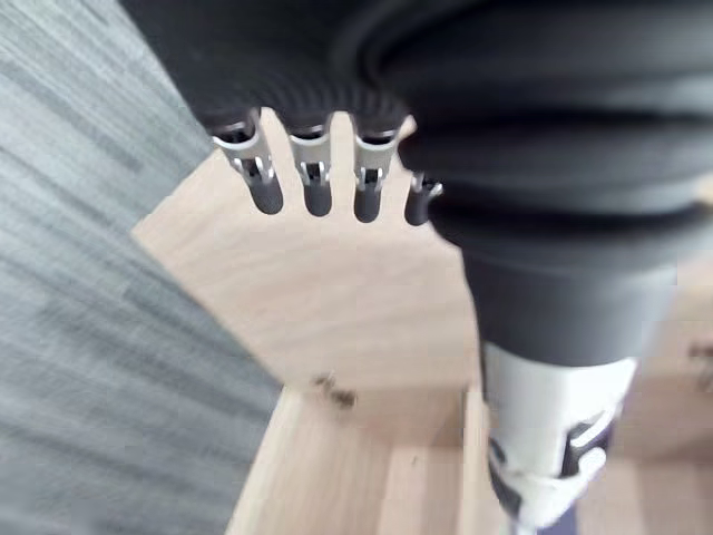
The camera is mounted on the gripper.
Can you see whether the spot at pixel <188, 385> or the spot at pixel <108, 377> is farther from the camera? The spot at pixel <188, 385>.
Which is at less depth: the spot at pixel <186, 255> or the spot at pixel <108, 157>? Should be the spot at pixel <186, 255>.
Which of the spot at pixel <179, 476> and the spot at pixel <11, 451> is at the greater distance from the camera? The spot at pixel <179, 476> is the farther one.
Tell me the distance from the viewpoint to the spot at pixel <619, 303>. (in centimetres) The depth is 5.7 centimeters.
